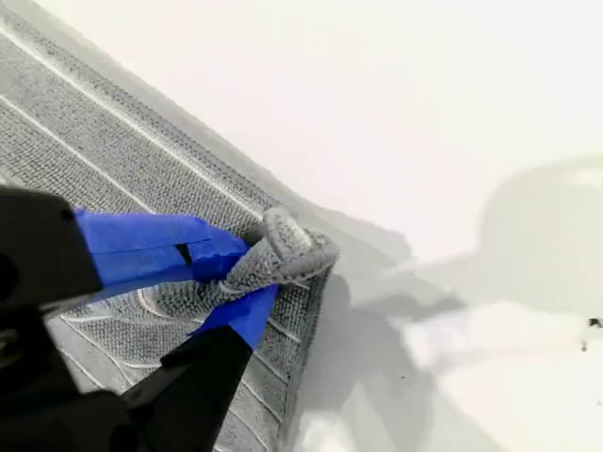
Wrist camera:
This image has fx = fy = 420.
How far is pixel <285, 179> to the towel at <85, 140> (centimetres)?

8.2 centimetres.

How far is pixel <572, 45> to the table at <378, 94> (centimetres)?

5.3 centimetres.

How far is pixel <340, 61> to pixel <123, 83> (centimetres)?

8.3 centimetres.

